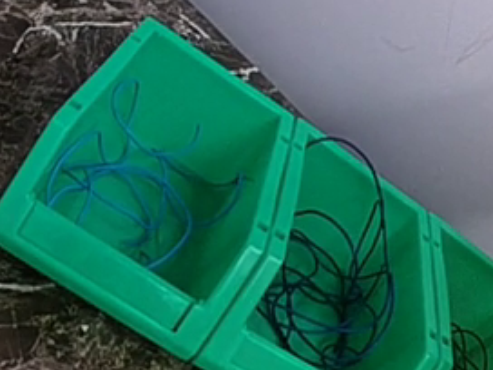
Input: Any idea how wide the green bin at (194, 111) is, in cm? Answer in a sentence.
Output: It's about 12.0cm across.
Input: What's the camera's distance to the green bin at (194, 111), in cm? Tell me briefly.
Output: Roughly 41.6cm from the viewpoint.
